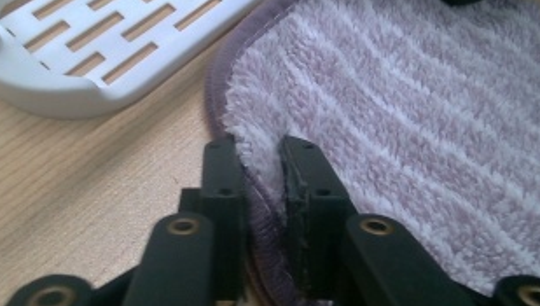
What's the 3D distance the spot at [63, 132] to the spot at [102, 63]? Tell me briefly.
Straight line: 26 millimeters.
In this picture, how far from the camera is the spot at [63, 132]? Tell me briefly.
Maybe 111 millimeters.
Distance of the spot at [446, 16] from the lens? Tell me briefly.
Somewhere near 137 millimeters.
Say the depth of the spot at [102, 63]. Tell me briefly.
Its depth is about 121 millimeters.
